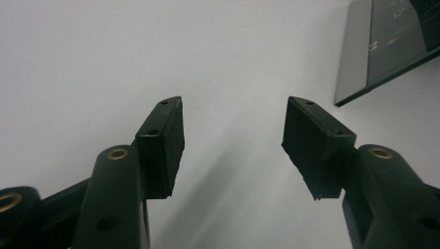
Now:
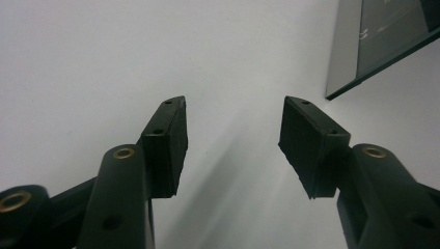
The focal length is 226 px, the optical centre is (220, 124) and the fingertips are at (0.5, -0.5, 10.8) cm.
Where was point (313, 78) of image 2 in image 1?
[323, 84]
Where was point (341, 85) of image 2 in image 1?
[351, 92]
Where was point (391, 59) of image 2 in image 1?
[401, 70]
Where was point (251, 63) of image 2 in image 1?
[262, 68]
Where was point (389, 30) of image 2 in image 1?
[398, 43]
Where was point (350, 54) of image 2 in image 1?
[360, 64]
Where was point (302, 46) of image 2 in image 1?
[313, 54]
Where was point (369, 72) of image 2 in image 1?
[380, 80]
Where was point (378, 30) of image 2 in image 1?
[387, 43]
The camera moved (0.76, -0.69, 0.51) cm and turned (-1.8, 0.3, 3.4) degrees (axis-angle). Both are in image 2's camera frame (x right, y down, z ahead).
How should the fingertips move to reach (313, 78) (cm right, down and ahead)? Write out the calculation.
Same point in image 1: (323, 84)
Lens distortion: small
Without the rotation = (323, 84) rotated by (1.8, -0.3, -3.4) degrees = (319, 71)
Shift in y = 71 − 78 = -7 px, too small to triangulate
Depth by eye ≈ 19.0 cm
Right of the camera = (x − centre x) × depth ÷ focal length = (313 − 220) × 19.0 ÷ 226 = 7.8 cm
Down from the camera = (y − centre y) × depth ÷ focal length = (78 − 124) × 19.0 ÷ 226 = -3.9 cm
Offset = (right, down, depth) − fingertips = (7.8, -3.9, 19.0) − (0.5, -0.5, 10.8) = (7.3, -3.4, 8.2) cm
Between the fingers? no
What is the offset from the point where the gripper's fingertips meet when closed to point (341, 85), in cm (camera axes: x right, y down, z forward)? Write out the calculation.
Same point in image 1: (351, 92)
Lens distortion: small
Without the rotation = (351, 92) rotated by (1.8, -0.3, -3.4) degrees = (348, 77)
Shift in y = 77 − 85 = -8 px, too small to triangulate
Depth by eye ≈ 16.6 cm
Right of the camera = (x − centre x) × depth ÷ focal length = (341 − 220) × 16.6 ÷ 226 = 8.9 cm
Down from the camera = (y − centre y) × depth ÷ focal length = (85 − 124) × 16.6 ÷ 226 = -2.9 cm
Offset = (right, down, depth) − fingertips = (8.9, -2.9, 16.6) − (0.5, -0.5, 10.8) = (8.4, -2.4, 5.8) cm
Between the fingers? no
